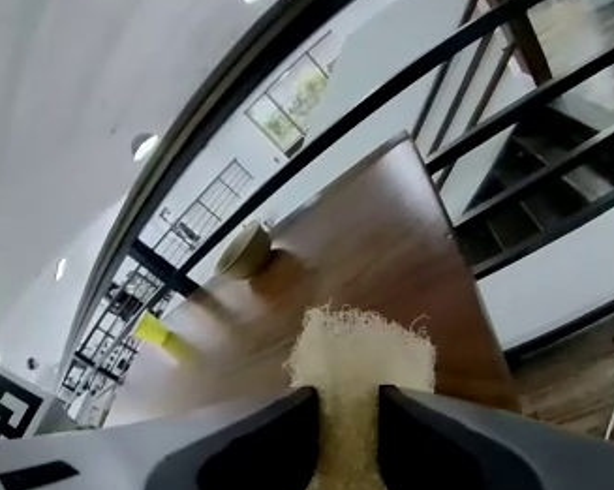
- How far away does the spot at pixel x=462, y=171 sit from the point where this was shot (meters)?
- Roughly 2.009 meters.
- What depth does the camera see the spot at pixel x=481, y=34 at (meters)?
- I'd say 0.373 meters.
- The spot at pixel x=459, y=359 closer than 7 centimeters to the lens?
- no
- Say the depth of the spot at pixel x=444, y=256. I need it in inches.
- Roughly 7.5 inches from the viewpoint.
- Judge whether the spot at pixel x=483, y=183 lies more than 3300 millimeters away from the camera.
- no
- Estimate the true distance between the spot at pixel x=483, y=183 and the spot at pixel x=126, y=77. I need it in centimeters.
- About 509.7 centimeters, straight-line.
